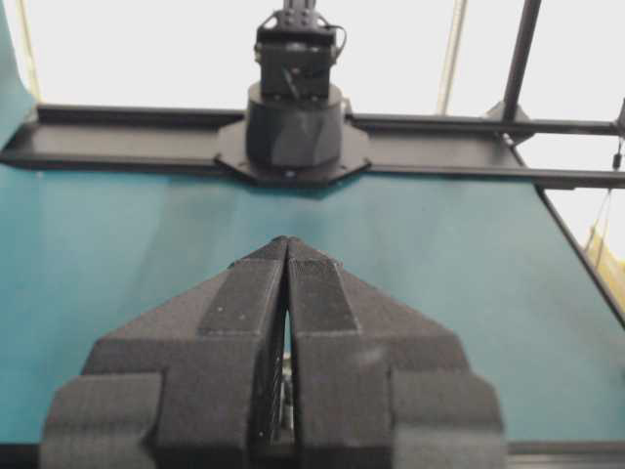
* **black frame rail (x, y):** (488, 147)
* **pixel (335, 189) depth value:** 716 mm
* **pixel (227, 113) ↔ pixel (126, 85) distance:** 786 mm
